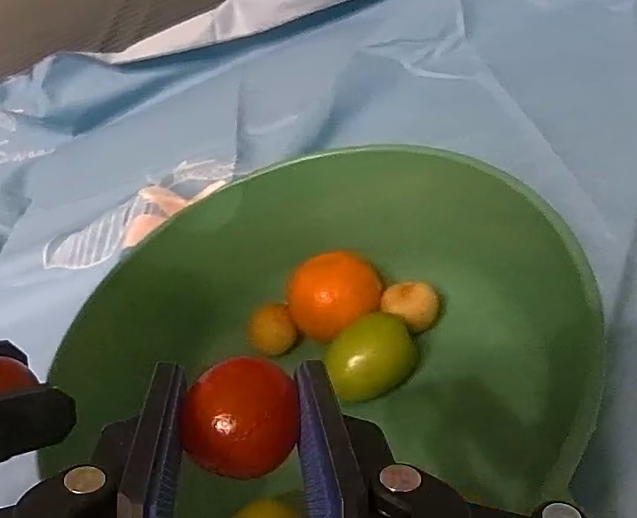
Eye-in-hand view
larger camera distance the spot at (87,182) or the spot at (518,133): The spot at (87,182).
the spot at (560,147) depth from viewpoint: 31 centimetres.
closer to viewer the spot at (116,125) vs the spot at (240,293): The spot at (240,293).
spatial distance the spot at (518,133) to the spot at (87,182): 38 centimetres.
